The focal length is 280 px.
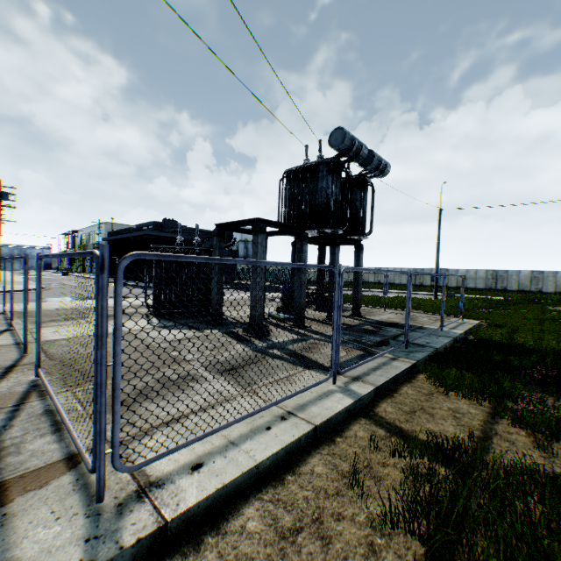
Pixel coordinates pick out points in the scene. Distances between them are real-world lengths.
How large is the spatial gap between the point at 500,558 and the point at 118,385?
3219 mm

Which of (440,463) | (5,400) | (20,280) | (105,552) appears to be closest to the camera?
(105,552)

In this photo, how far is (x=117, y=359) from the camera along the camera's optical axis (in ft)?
8.07

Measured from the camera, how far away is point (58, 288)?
79.2ft

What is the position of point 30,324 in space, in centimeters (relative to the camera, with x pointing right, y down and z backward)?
(-815, 144, -913)

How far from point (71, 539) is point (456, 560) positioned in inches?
114

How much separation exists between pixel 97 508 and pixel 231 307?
12.9 metres

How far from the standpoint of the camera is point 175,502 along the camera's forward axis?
245 centimetres

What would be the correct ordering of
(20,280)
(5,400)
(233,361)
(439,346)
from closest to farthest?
1. (5,400)
2. (233,361)
3. (439,346)
4. (20,280)

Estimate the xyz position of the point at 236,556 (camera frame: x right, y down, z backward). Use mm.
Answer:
(-345, 2148, -2186)

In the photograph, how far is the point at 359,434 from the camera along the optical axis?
391 centimetres

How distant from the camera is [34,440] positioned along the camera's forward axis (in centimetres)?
323

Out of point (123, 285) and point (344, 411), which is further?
point (344, 411)

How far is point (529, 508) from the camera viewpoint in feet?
9.00

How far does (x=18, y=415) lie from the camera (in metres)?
3.73

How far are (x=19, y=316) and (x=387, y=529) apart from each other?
13222 mm

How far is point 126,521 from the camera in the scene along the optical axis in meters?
2.25

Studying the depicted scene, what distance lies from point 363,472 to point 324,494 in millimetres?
600

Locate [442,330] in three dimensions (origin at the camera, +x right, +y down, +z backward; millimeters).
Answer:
(6189, 1929, -10734)

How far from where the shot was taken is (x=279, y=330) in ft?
32.1

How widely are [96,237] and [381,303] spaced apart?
193ft

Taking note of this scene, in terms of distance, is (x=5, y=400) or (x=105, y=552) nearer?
(x=105, y=552)

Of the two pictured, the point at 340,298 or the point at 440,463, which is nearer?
the point at 440,463
